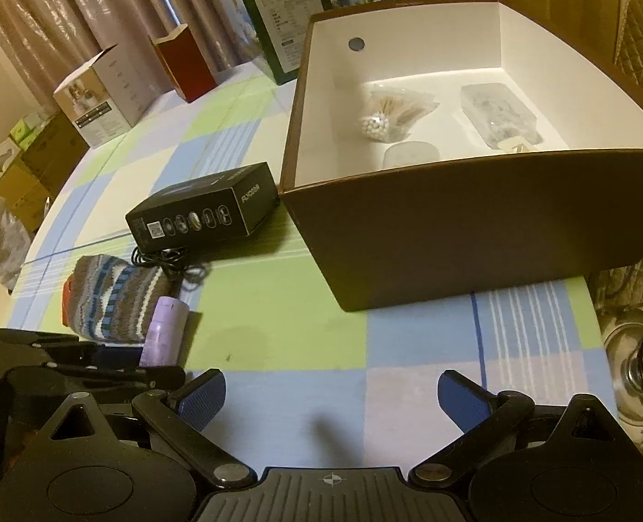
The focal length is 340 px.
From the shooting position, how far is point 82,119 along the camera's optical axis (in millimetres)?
578

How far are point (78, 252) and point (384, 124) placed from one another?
44.6cm

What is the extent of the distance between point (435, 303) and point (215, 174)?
0.23 meters

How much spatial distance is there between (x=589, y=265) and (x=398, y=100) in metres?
0.26

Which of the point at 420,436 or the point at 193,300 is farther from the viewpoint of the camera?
the point at 193,300

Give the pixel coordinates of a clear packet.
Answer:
(497, 115)

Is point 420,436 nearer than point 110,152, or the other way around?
point 420,436

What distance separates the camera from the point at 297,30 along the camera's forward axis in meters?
0.44

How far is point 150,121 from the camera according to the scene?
0.61 metres

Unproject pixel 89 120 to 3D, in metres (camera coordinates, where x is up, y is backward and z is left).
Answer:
(0.319, -0.583, 0.504)

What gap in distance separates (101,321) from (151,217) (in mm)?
113

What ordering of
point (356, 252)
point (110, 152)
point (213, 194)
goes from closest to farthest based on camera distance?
point (356, 252) < point (213, 194) < point (110, 152)

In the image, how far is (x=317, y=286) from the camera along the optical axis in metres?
0.26

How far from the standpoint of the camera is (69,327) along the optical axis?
1.078 feet

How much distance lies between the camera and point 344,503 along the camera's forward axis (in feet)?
0.15

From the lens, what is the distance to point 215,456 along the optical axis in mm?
60

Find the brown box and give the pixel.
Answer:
[483,230]

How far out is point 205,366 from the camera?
0.813 ft

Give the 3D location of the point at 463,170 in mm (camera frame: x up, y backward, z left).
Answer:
(40, -135, -60)
